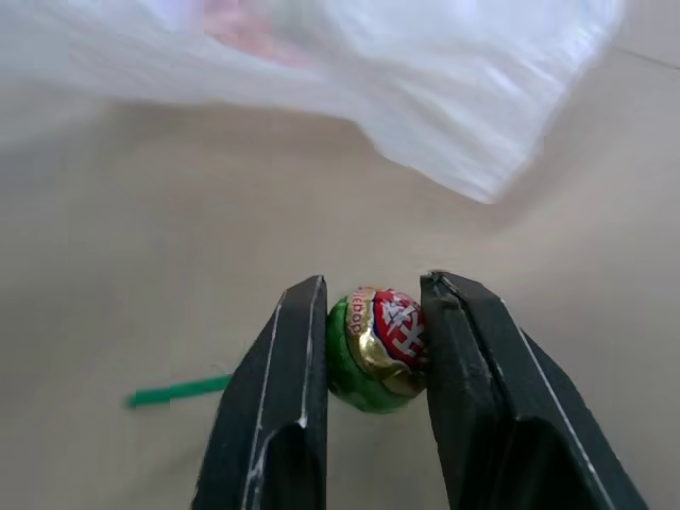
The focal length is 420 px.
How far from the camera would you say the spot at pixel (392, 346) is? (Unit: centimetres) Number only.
7.9
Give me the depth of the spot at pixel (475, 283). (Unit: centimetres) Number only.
8.3
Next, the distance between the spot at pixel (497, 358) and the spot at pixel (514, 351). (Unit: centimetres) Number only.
0.4
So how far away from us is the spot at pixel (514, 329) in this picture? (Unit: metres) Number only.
0.068
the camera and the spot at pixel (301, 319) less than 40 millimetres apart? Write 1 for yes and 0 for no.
0
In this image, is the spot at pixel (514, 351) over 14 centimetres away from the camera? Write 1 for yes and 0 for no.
0
